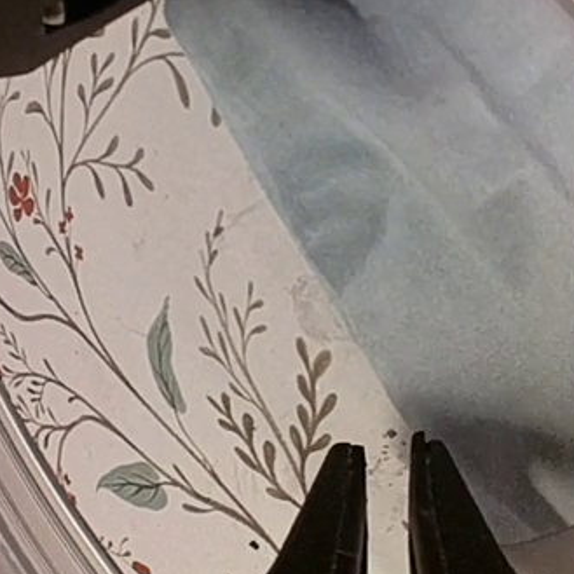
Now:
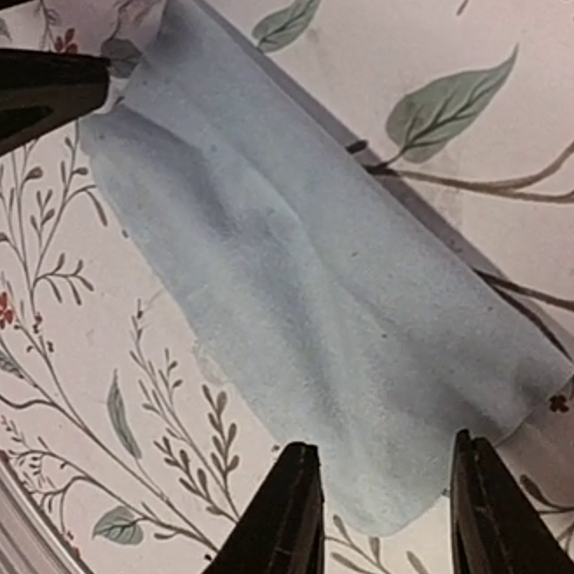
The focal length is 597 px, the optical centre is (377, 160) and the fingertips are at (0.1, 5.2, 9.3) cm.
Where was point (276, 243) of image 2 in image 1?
[469, 157]
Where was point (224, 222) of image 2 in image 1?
[383, 117]
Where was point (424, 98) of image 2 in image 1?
out of view
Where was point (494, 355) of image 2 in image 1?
out of view
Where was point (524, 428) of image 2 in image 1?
out of view
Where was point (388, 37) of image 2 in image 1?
out of view
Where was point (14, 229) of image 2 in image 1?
[53, 99]
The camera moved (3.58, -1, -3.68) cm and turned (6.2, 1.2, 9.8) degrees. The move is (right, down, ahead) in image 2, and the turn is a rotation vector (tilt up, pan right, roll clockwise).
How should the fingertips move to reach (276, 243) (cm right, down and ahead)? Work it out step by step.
Same point in image 1: (469, 157)
Lens distortion: small
Without the rotation = (469, 157) rotated by (-6.2, -1.2, -9.8) degrees = (460, 207)
Disparity in x = 460 − 276 = 184 px
Pixels from centre = 460 − 377 = 83 px
Depth = (focal length × move right − pixels from centre × move ahead) ÷ disparity = (597 × 3.58 − 83 × (-3.68)) ÷ 184 = (2137.26 − (-305.44)) ÷ 184 = 2442.7 ÷ 184 = 13.3 cm
Right of the camera = (x − centre x) × depth ÷ focal length = (276 − 377) × 13.3 ÷ 597 = -2.3 cm
Down from the camera = (y − centre y) × depth ÷ focal length = (243 − 160) × 13.3 ÷ 597 = 1.8 cm
From the fingertips = (right, down, depth) − fingertips = (-2.3, 1.8, 13.3) − (0.1, 5.2, 9.3) = (-2.4, -3.4, 4.0) cm
Would closing now pinch that exact spot? no
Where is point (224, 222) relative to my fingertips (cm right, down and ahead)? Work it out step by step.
Same point in image 1: (383, 117)
Lens distortion: small
Without the rotation = (383, 117) rotated by (-6.2, -1.2, -9.8) degrees = (369, 182)
Disparity in x = 369 − 224 = 145 px
Pixels from centre = 369 − 377 = -8 px
Depth = (focal length × move right − pixels from centre × move ahead) ÷ disparity = (597 × 3.58 − (-8) × (-3.68)) ÷ 145 = (2137.26 − 29.44) ÷ 145 = 2107.82 ÷ 145 = 14.5 cm
Right of the camera ≈ -3.9 cm
Down from the camera ≈ 1.6 cm
From the fingertips = (right, down, depth) − fingertips = (-3.9, 1.6, 14.5) − (0.1, 5.2, 9.3) = (-4.0, -3.6, 5.2) cm
Would closing now pinch that exact spot? no
